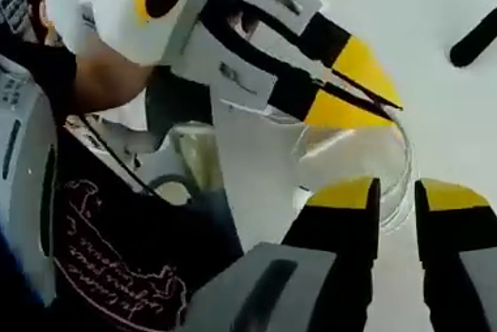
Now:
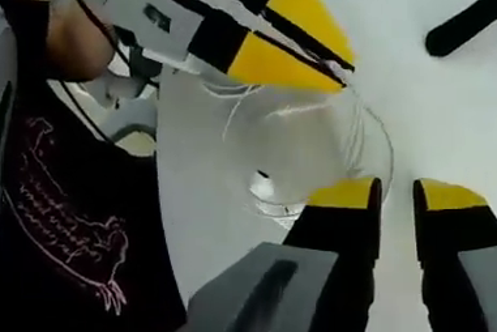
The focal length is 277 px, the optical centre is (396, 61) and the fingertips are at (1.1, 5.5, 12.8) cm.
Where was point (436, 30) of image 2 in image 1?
[457, 45]
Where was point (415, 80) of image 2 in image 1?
[441, 93]
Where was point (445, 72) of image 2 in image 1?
[465, 82]
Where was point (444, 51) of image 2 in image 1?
[465, 62]
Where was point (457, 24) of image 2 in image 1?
[472, 39]
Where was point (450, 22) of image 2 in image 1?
[467, 38]
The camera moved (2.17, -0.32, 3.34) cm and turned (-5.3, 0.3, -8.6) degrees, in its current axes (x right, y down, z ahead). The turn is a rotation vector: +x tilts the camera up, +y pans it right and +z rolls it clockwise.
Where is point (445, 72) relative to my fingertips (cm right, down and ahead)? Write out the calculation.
Same point in image 1: (465, 82)
Lens distortion: too large to triangulate
Depth by eye ≈ 17.0 cm
Right of the camera = (x - centre x) × depth / focal length = (445 - 396) × 17.0 / 277 = 3.0 cm
Down from the camera = (y - centre y) × depth / focal length = (72 - 61) × 17.0 / 277 = 0.7 cm
From the fingertips = (right, down, depth) - fingertips = (3.0, 0.7, 17.0) - (1.1, 5.5, 12.8) = (1.9, -4.8, 4.2) cm
Between the fingers? no
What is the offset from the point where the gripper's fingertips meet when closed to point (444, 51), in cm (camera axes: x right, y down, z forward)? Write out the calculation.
Same point in image 1: (465, 62)
Lens distortion: small
Without the rotation = (465, 62) rotated by (5.3, -0.3, 8.6) degrees = (465, 47)
Disparity in x = 465 - 444 = 21 px
Pixels from centre = 465 - 396 = 69 px
Depth = (focal length × move right - pixels from centre × move ahead) / disparity = (277 × 2.17 - 69 × 3.34) / 21 = (601.09 - 230.46) / 21 = 370.63 / 21 = 17.6 cm
Right of the camera = (x - centre x) × depth / focal length = (444 - 396) × 17.6 / 277 = 3.0 cm
Down from the camera = (y - centre y) × depth / focal length = (51 - 61) × 17.6 / 277 = -0.6 cm
From the fingertips = (right, down, depth) - fingertips = (3.0, -0.6, 17.6) - (1.1, 5.5, 12.8) = (1.9, -6.1, 4.8) cm
Between the fingers? no
